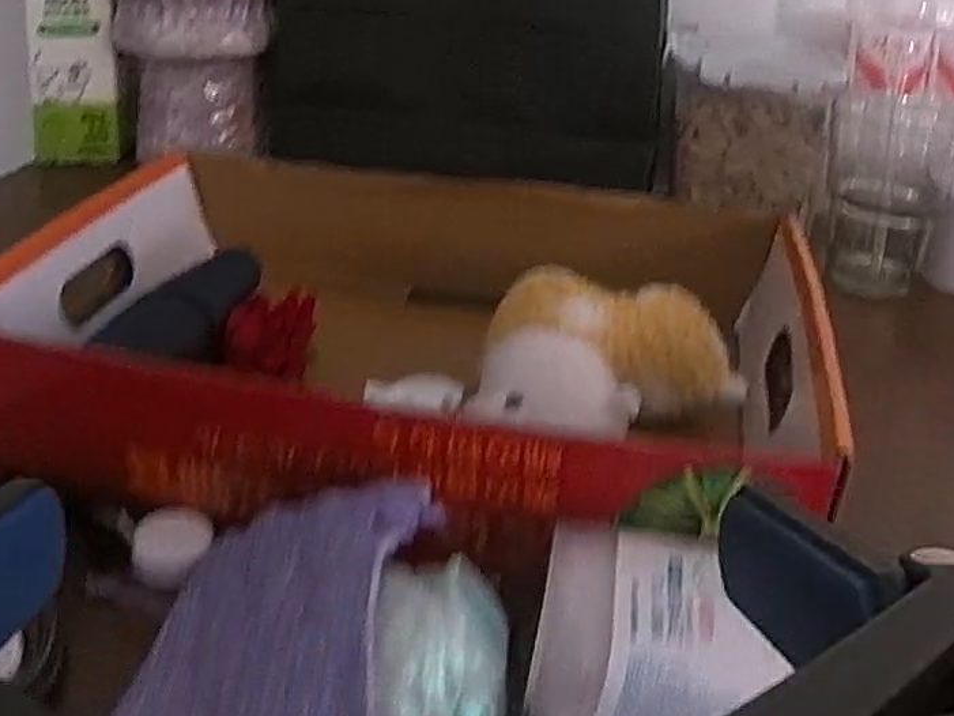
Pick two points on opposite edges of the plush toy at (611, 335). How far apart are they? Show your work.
Physical span ≈ 11.0 cm
Endpoints: (502, 300), (742, 378)
Apparent span = sqrt((742 - 502)^2 + (378 - 300)^2) = 252 px
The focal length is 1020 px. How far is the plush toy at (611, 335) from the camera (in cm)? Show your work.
Distance = focal length * physical span / apparent span = 1020 * 11.0 / 252 = 44.5 cm
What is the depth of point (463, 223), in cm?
52.7
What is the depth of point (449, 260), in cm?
53.8
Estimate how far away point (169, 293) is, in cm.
43.4
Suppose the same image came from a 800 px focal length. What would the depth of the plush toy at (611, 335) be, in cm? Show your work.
Distance = focal length * physical span / apparent span = 800 * 11.0 / 252 = 34.9 cm
